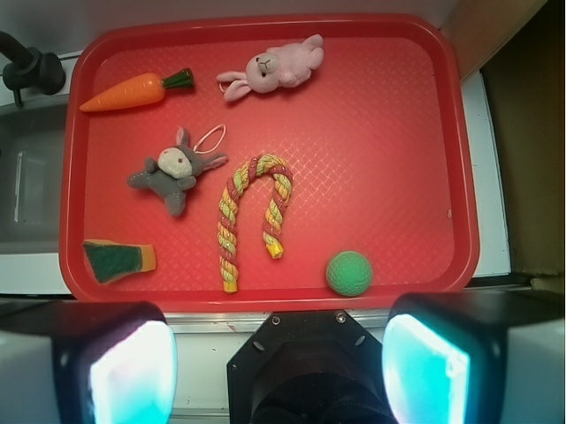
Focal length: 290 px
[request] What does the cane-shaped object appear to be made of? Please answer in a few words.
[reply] Twisted rope or cord
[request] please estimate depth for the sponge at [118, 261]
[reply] 26.3 centimeters
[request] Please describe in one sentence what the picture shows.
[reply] A red tray seen from above holds several small items, including two plush animals, a carrot, a twisted cane-shaped object, a green ball and a green-and-orange wedge-shaped piece, with parts of a gripper visible at the bottom edge.
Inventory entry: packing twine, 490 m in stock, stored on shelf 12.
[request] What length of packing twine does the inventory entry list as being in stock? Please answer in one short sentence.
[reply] The entry lists 490 m of packing twine in stock.
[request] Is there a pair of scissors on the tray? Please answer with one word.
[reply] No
